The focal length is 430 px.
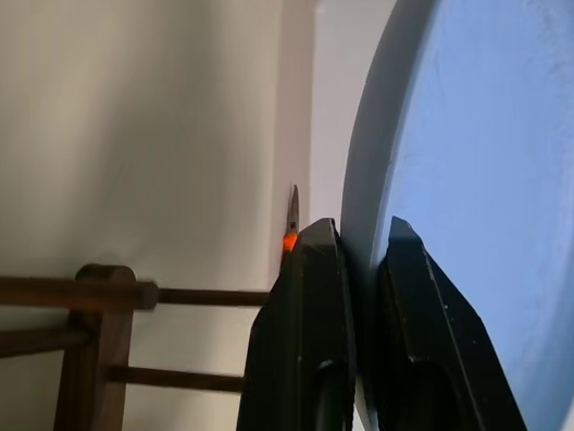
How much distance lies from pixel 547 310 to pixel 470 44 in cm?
13.1

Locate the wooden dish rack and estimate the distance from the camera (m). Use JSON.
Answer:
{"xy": [90, 323], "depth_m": 0.186}

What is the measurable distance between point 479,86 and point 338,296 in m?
0.10

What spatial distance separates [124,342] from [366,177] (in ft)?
0.56

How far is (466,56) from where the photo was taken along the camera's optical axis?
0.404 feet

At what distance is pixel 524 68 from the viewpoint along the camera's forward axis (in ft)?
0.50

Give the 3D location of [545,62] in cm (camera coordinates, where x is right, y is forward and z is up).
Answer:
(10.0, 16.0, 5.9)

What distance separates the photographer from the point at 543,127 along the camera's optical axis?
17.3cm

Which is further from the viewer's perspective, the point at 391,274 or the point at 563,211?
the point at 563,211

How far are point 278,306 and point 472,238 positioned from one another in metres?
0.10

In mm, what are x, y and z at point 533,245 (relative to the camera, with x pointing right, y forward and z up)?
(108, 184, -13)

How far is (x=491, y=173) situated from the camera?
0.15 m

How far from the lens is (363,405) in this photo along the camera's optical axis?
0.246ft

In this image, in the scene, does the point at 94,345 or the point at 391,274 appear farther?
the point at 94,345

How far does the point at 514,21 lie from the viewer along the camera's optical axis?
14.0 cm

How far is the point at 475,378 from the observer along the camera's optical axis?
5.9cm

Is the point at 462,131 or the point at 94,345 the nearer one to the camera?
the point at 462,131

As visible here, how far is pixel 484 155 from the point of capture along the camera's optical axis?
142mm
